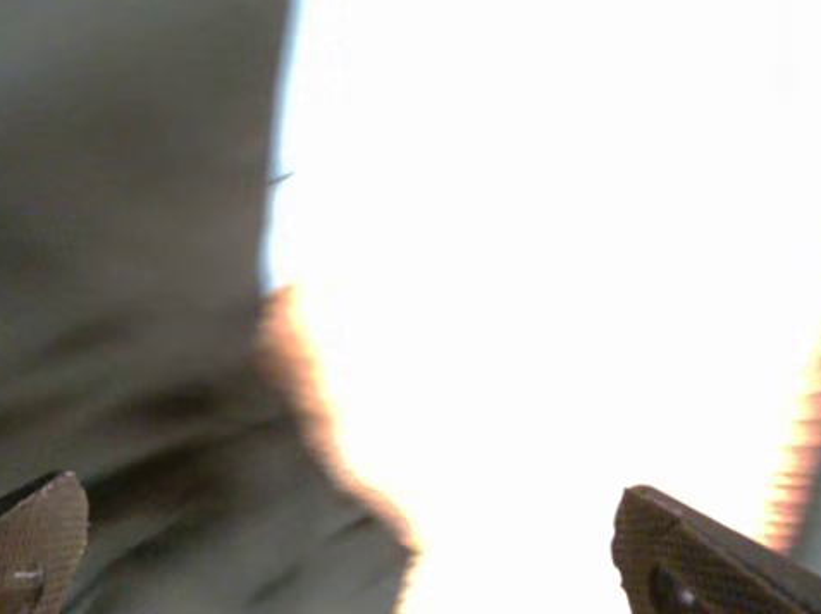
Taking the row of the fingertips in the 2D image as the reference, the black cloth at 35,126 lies above it.
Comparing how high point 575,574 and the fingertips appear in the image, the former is lower.
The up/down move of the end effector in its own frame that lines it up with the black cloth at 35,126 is 45 millimeters up.
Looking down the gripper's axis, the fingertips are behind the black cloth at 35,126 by 119 millimeters.
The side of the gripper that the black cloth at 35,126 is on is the left.
